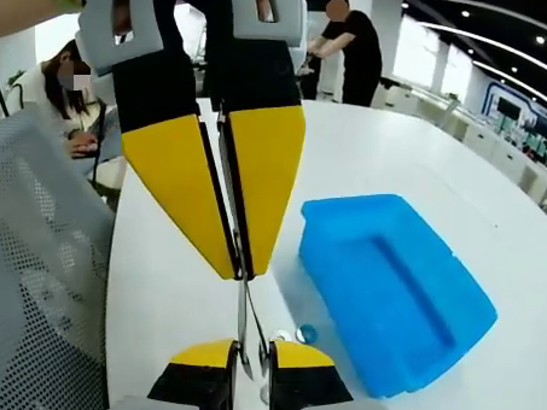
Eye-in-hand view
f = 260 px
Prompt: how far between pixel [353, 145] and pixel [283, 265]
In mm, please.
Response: 373 mm

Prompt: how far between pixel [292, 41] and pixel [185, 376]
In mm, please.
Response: 110 mm

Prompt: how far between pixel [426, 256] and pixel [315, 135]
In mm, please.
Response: 369 mm

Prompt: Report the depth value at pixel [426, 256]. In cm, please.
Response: 20.8 cm

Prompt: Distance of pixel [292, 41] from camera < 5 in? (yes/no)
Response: yes

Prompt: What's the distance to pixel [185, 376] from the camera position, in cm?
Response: 6.4 cm

